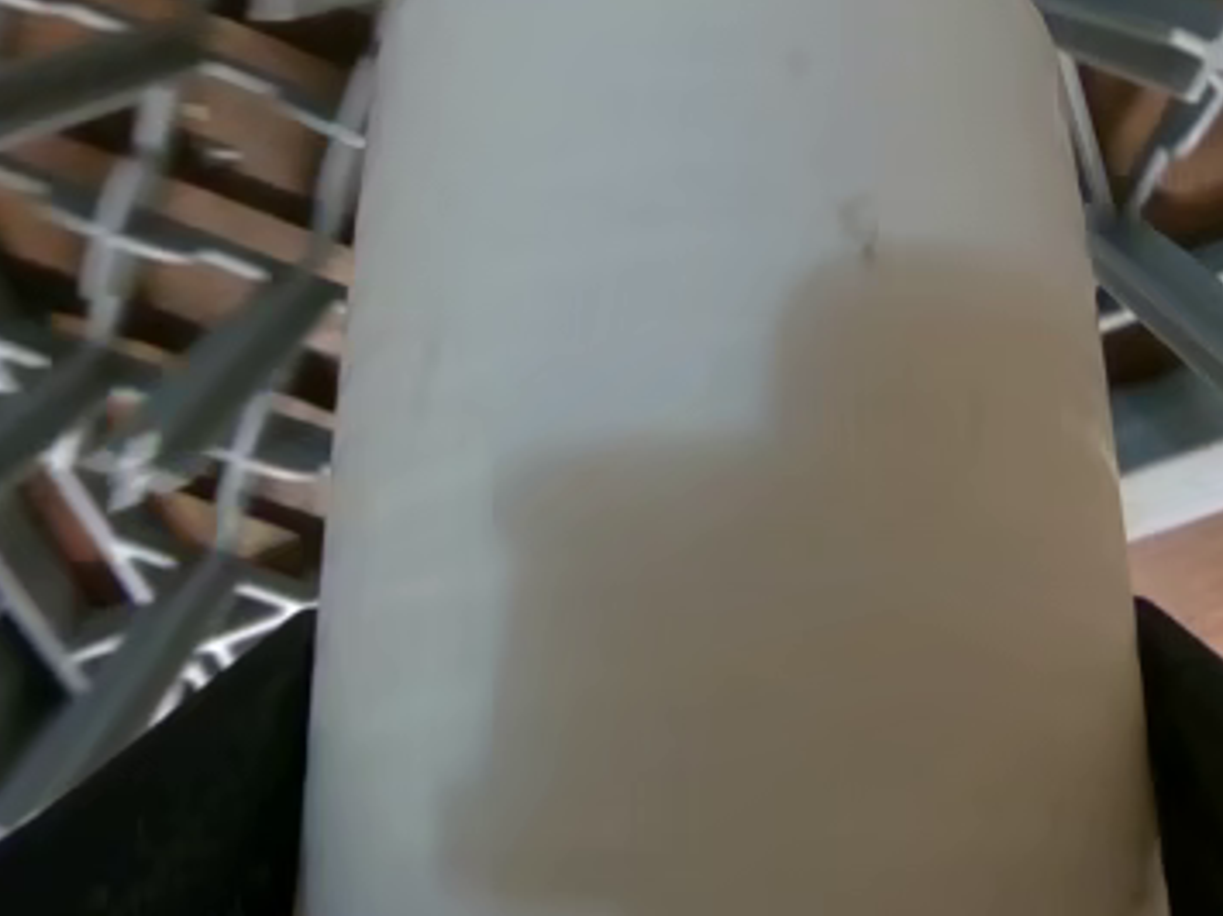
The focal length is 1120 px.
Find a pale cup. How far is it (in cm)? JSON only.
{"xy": [714, 301], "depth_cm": 7.3}
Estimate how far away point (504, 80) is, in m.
0.083
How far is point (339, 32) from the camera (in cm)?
22.9
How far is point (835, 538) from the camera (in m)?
0.068
